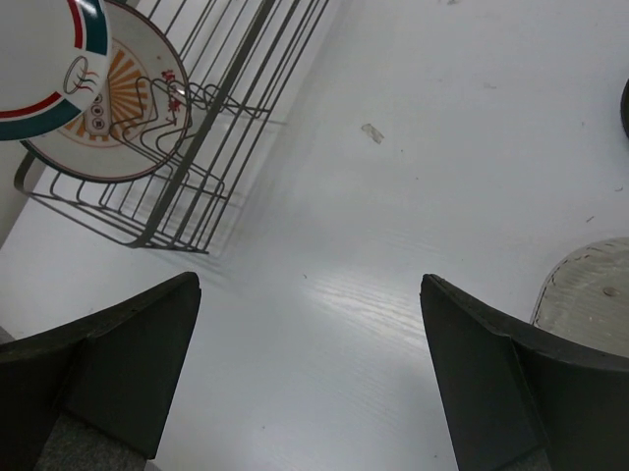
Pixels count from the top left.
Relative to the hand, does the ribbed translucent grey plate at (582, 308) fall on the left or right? right
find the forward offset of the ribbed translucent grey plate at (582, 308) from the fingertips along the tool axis 5.3 cm
